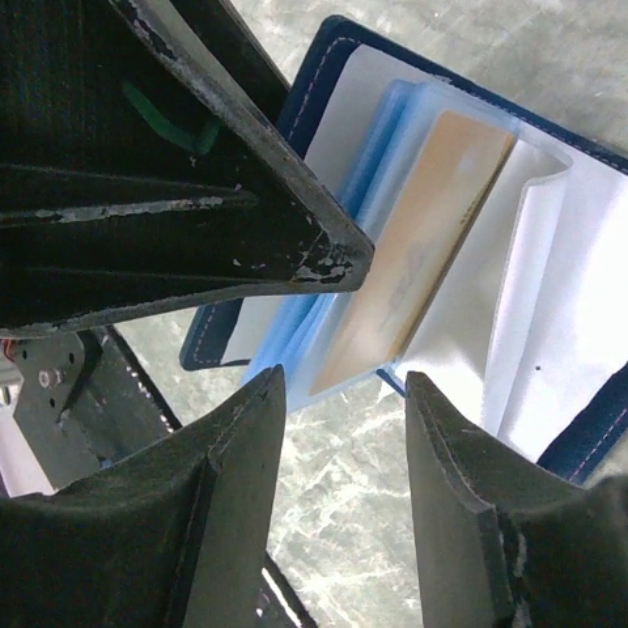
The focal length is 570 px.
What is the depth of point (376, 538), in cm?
22.3
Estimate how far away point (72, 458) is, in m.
0.344
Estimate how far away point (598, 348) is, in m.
0.168
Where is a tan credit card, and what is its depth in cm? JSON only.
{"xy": [467, 147], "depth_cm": 14.7}
